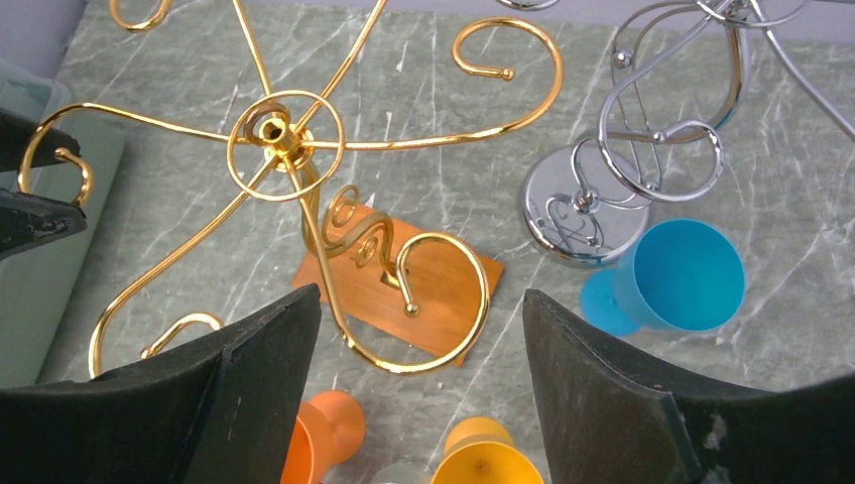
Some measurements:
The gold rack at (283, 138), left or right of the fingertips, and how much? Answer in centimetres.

6.0 to the left

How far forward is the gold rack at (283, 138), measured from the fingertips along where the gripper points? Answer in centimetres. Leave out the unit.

7.2

